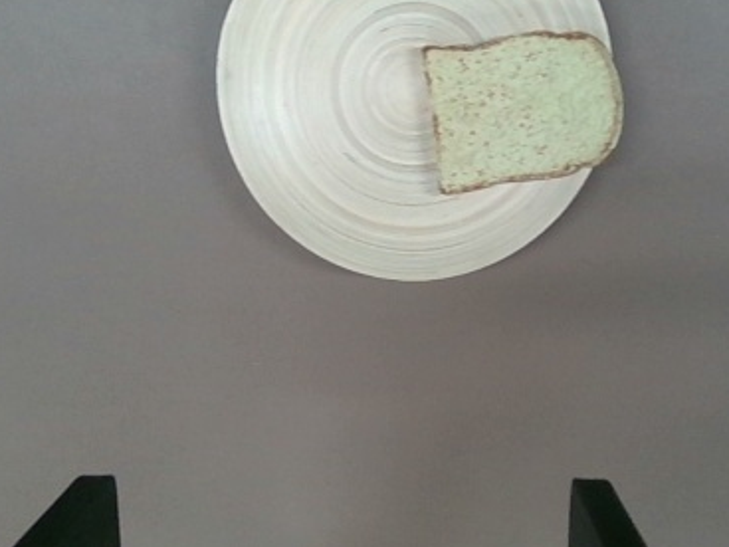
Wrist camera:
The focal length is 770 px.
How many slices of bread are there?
There is one slice of bread.
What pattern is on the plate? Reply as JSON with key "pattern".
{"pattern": "concentric rings"}
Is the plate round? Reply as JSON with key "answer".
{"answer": "yes"}
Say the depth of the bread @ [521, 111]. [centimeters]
About 57.6 cm
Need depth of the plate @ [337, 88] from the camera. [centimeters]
About 61.1 cm
